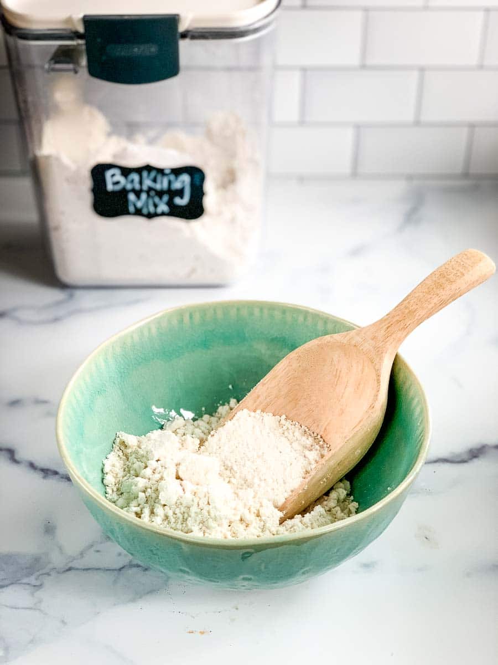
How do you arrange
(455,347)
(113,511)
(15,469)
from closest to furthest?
1. (113,511)
2. (15,469)
3. (455,347)

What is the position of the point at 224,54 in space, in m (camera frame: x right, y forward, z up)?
(-0.02, 0.70, 0.25)

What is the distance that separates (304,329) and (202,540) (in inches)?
10.0

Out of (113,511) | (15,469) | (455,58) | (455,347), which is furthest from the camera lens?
(455,58)

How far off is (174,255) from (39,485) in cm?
29

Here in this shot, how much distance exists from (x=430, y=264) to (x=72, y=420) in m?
0.50

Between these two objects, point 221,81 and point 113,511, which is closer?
point 113,511

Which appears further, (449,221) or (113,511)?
(449,221)

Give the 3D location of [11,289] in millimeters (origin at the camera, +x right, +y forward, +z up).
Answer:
(-261, 845, 47)

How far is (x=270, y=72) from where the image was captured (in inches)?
28.9

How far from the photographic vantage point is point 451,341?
0.78m

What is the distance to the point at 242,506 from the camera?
0.53m

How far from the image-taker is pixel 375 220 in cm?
96

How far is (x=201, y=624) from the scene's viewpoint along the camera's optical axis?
1.69ft

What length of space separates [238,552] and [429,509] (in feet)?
0.71

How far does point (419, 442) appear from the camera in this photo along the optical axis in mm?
515

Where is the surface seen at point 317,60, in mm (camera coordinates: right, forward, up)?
(83, 933, 330)

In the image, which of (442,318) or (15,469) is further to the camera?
(442,318)

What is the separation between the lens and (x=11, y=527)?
58 cm

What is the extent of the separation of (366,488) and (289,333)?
0.49 feet

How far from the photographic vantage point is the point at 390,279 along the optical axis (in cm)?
86

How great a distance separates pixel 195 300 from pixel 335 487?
30 cm

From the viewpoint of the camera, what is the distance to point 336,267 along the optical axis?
88 cm
